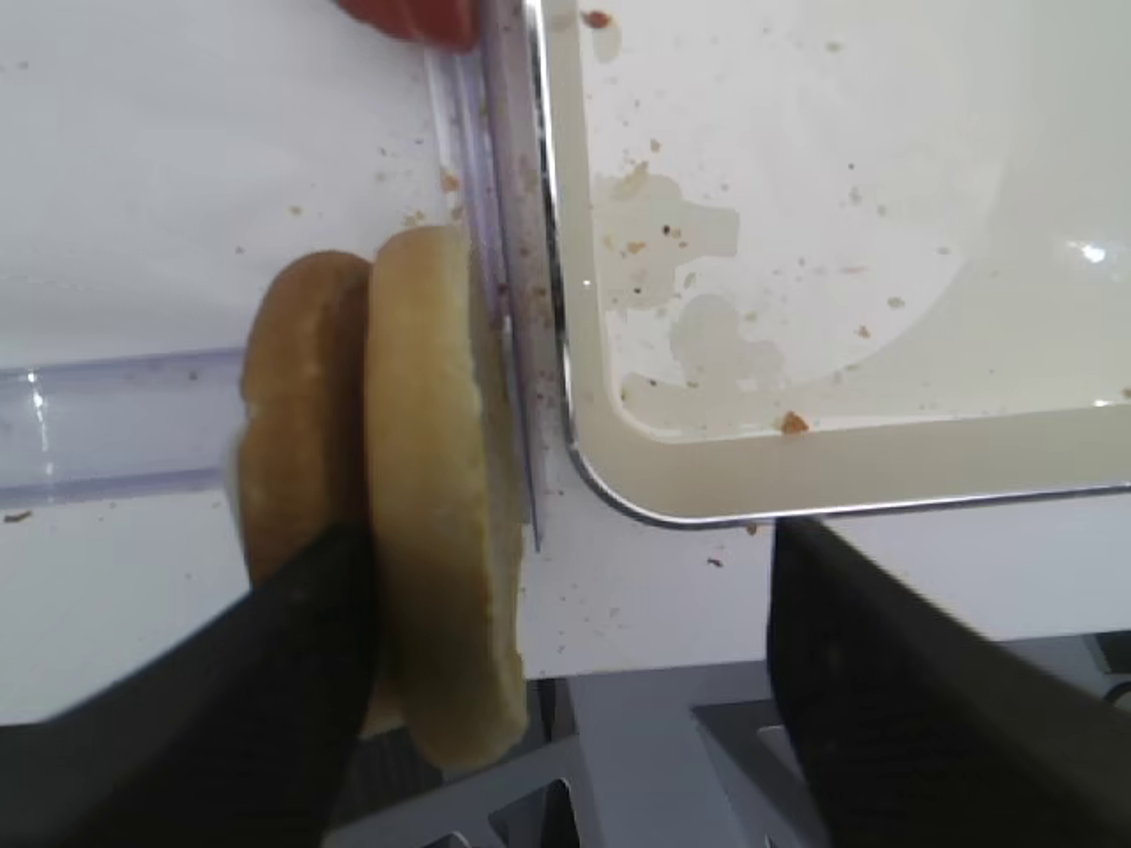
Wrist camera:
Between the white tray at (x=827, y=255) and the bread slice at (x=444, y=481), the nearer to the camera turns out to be the bread slice.
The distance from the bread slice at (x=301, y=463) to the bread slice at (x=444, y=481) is 0.02 m.
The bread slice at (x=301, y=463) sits 0.12 m from the camera.
